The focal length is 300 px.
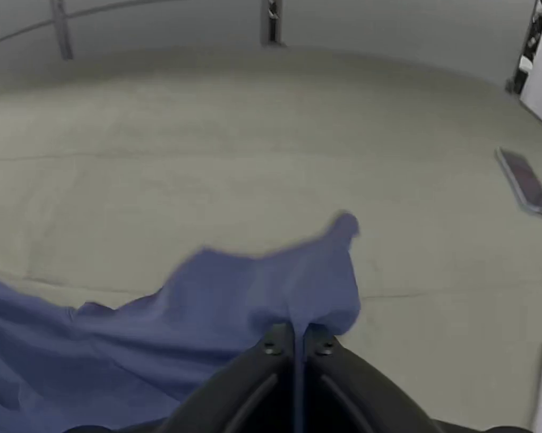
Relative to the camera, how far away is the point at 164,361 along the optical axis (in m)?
0.176

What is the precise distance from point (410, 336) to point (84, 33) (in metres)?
1.616

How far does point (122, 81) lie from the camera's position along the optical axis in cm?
59.2

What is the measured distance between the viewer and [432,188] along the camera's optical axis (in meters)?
0.350

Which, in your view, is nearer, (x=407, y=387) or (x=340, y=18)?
(x=407, y=387)

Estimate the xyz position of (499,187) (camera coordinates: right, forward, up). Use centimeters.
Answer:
(33.4, 35.7, 4.0)

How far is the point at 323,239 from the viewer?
0.949ft

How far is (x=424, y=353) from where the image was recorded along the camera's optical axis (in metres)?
0.211

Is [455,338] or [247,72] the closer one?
[455,338]

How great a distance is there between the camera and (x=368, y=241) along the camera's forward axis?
0.959ft

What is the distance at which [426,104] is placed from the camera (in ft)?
1.751

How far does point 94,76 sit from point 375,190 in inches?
28.82

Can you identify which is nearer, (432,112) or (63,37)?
(432,112)

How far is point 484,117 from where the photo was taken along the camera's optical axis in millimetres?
528

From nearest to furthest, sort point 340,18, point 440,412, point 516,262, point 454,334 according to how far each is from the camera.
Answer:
point 440,412
point 454,334
point 516,262
point 340,18

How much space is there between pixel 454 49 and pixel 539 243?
119.1 centimetres

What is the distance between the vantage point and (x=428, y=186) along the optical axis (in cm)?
35.3

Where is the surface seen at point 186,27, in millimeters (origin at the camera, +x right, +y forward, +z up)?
(-376, 1089, 789)

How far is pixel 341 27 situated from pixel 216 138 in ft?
3.216

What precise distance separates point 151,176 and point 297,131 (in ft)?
0.709

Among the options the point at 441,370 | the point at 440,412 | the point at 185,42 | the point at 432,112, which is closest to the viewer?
the point at 440,412

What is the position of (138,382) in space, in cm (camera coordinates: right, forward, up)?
(-8.8, 16.8, -10.9)

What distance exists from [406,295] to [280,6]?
3.863ft
